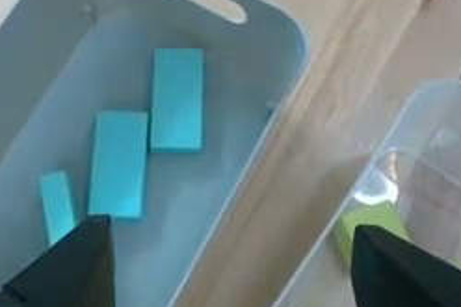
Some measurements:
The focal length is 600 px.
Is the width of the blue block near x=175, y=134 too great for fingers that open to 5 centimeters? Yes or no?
no

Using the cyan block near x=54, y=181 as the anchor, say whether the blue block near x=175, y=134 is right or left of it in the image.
right

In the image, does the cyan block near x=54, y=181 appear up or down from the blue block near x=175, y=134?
down

